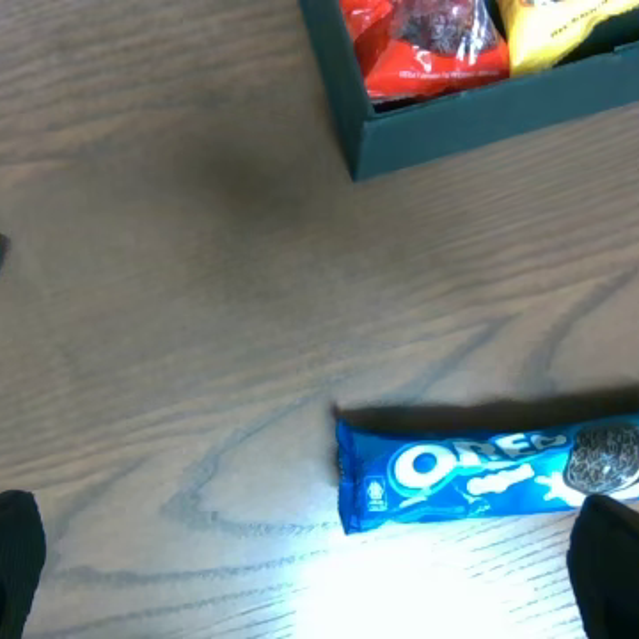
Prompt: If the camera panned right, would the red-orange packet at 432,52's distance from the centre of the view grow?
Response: no

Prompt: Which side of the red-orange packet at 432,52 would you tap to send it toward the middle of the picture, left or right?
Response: right

